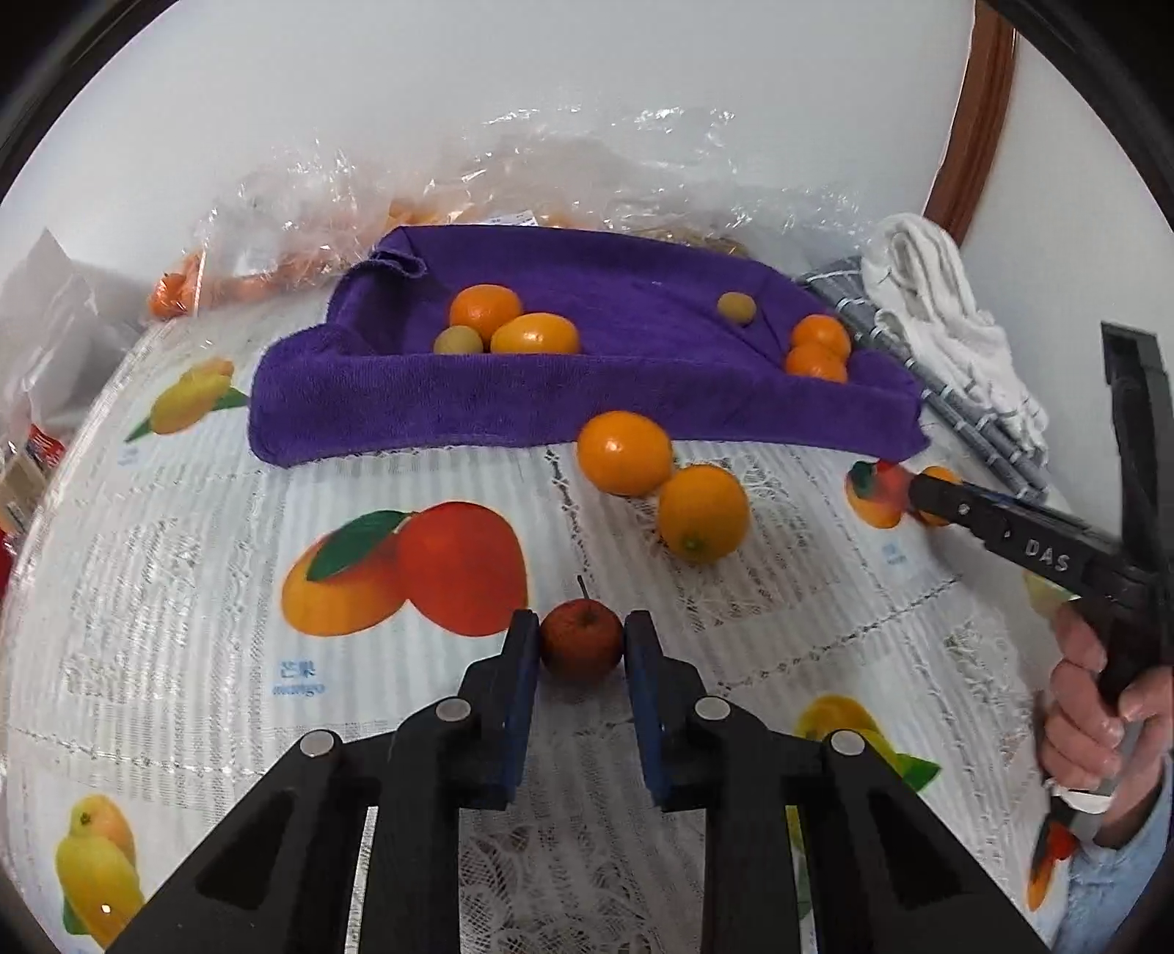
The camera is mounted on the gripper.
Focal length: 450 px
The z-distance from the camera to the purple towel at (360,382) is 14.9 cm.
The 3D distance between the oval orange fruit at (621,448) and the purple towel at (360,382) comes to 10.0 cm.
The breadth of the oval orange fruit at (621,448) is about 3.5 cm.
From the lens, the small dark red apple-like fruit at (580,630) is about 11.1 cm away.
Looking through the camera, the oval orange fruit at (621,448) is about 15.8 cm away.
